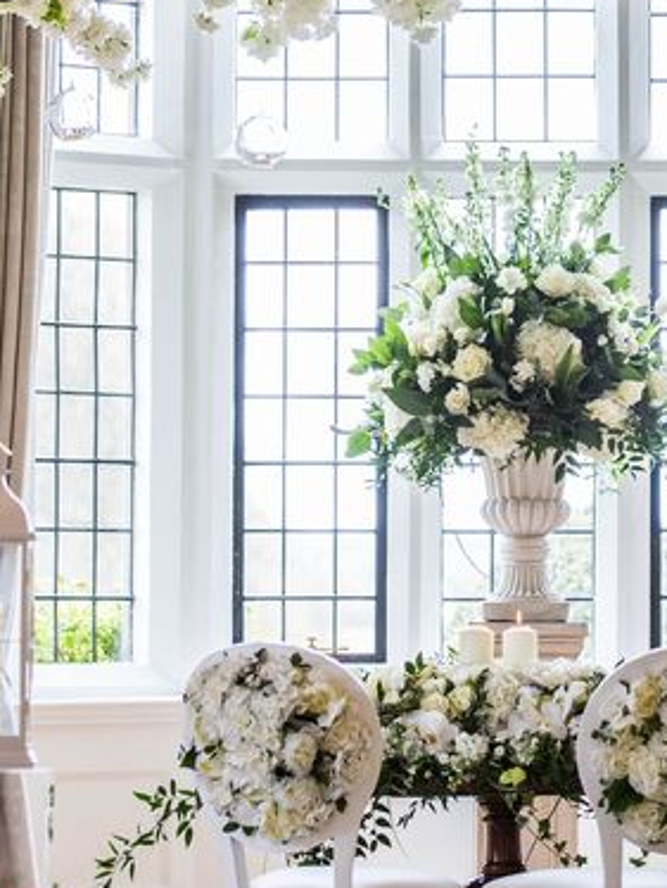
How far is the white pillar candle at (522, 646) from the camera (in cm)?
793.0
